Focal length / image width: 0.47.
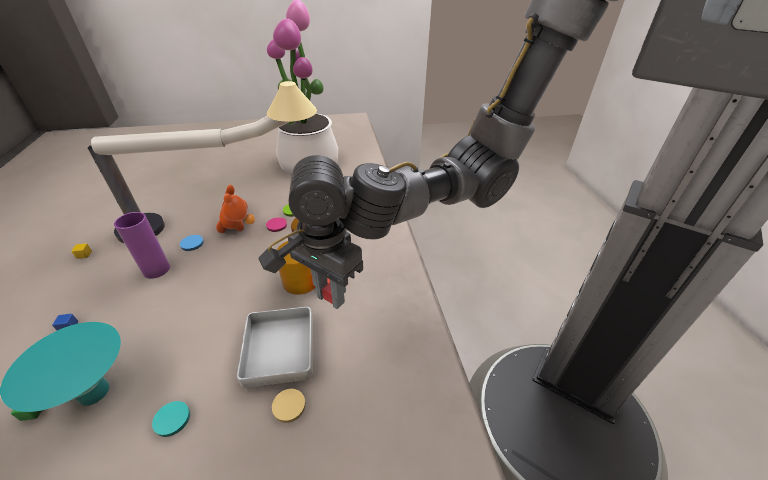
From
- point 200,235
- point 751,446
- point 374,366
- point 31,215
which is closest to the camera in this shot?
point 374,366

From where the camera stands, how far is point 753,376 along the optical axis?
56.26 inches

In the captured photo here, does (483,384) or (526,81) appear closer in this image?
(526,81)

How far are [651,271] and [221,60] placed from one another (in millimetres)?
1632

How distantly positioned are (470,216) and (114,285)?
1.808 metres

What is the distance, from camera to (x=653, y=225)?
0.713 meters

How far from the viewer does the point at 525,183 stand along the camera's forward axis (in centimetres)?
250.8

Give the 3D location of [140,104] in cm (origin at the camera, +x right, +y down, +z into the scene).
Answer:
(-102.6, -57.1, 156.2)

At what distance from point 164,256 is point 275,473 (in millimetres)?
533

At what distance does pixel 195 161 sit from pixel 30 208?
0.440m

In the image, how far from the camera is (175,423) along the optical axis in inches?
22.45

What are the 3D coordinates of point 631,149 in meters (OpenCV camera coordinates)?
(1.401, -0.512, 2.099)

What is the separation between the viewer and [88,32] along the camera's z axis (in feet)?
4.520

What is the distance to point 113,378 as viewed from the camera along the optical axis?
635 millimetres

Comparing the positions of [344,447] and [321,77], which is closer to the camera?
[344,447]

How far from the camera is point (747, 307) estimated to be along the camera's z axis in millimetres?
1591

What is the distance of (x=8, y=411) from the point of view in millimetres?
591

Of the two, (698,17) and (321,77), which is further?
(321,77)

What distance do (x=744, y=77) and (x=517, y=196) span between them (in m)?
2.042

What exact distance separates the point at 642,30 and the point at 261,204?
217.3 centimetres

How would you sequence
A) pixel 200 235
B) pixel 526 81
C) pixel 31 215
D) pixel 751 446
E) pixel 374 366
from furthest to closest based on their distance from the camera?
pixel 751 446 → pixel 31 215 → pixel 200 235 → pixel 374 366 → pixel 526 81

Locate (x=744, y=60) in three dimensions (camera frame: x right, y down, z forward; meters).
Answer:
(0.383, -0.191, 0.394)

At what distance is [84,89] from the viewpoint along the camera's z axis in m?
1.336
